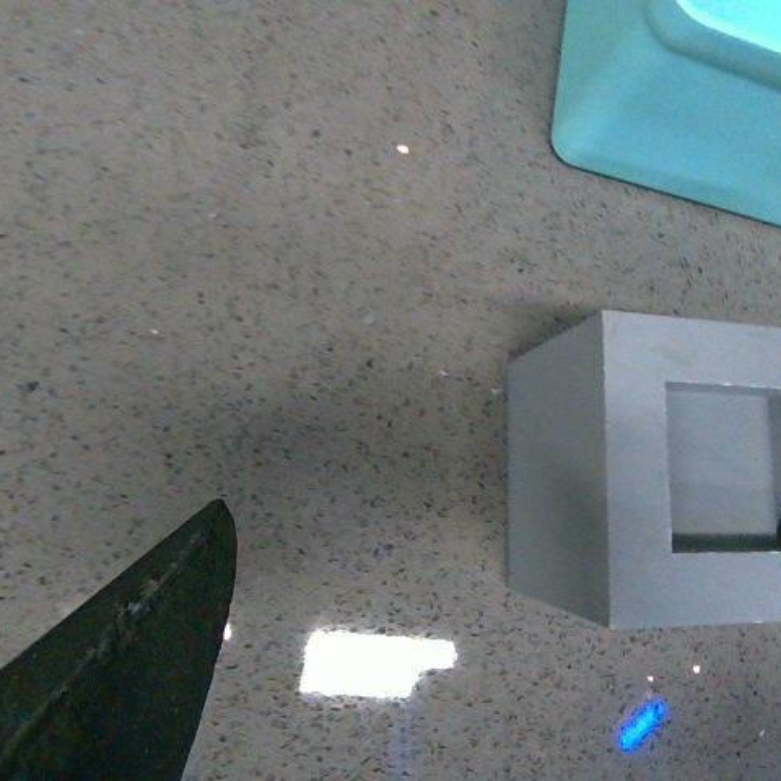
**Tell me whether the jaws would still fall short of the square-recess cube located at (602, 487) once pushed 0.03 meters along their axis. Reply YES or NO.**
YES

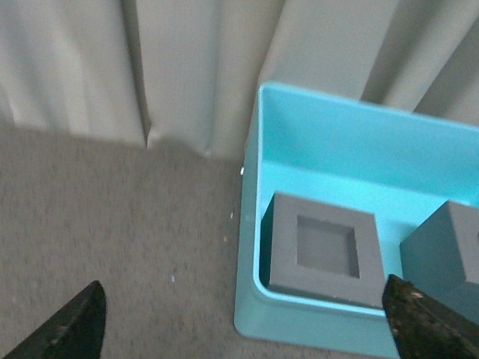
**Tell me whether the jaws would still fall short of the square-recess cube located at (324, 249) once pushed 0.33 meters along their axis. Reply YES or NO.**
NO

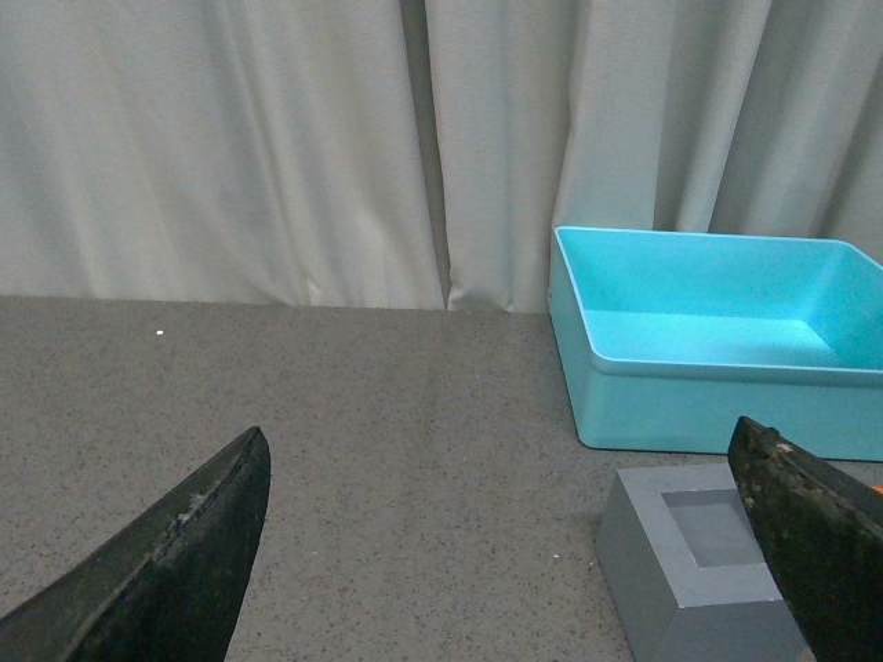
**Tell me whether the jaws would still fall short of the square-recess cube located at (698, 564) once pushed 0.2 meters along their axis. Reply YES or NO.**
NO

